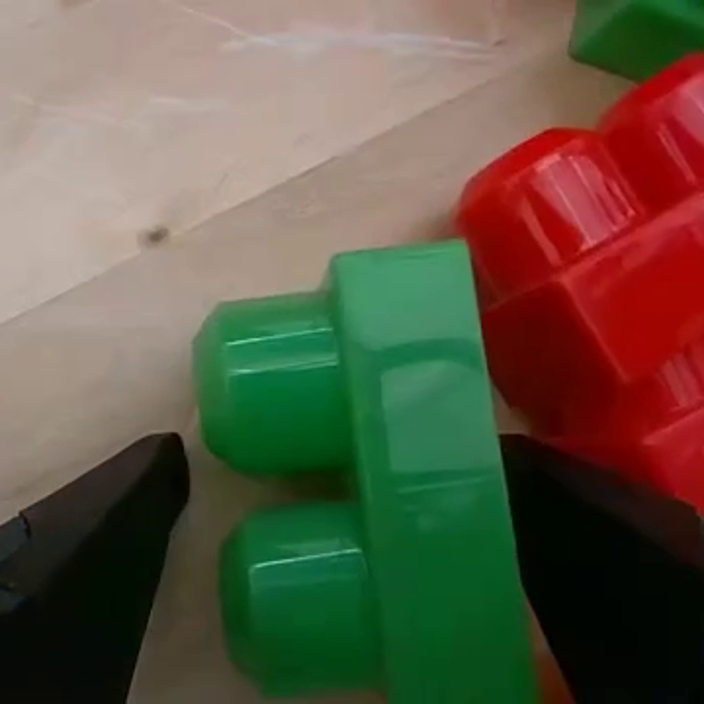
is the robot hand on the right or left of the red block located at 671,255 in this shot? -> left
The red block located at 671,255 is the target. Which way does the small green block located at 390,487 have to move in the image to reach it, right or left? -> right
For the red block located at 671,255 to reach the small green block located at 390,487, which vertical direction in the image does it need to move? -> down
